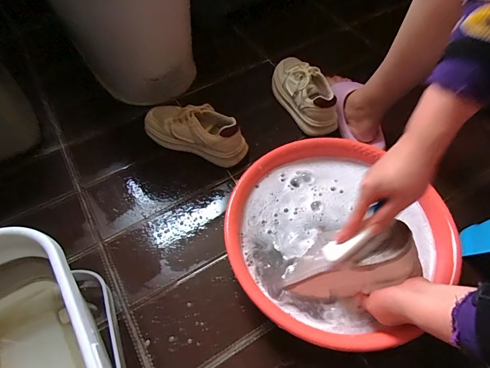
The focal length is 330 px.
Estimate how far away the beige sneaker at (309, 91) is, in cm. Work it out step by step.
Edge pixels: (280, 61), (335, 130)
True size parallel to the image plane ≈ 21.4 cm
Apparent size = √((335 - 280)² + (130 - 61)²) = 88 px
Distance from the camera = focal length · true size / apparent size = 330 · 21.4 / 88 = 80.2 cm
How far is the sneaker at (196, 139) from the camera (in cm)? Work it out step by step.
Edge pixels: (146, 114), (248, 149)
True size parallel to the image plane ≈ 24.4 cm
Apparent size = √((248 - 146)² + (149 - 114)²) = 108 px
Distance from the camera = focal length · true size / apparent size = 330 · 24.4 / 108 = 74.6 cm
